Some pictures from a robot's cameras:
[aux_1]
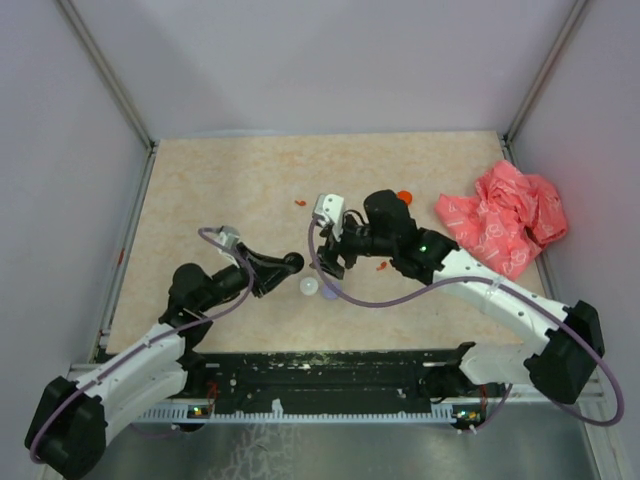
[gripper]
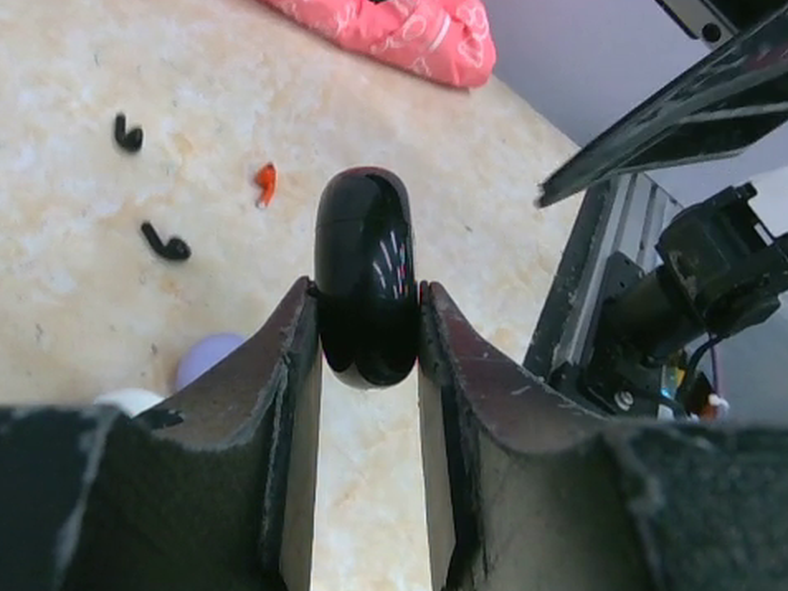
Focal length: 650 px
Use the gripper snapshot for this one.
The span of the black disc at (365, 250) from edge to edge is 0.8 in.
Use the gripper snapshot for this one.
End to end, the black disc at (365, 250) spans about 1.8 in.
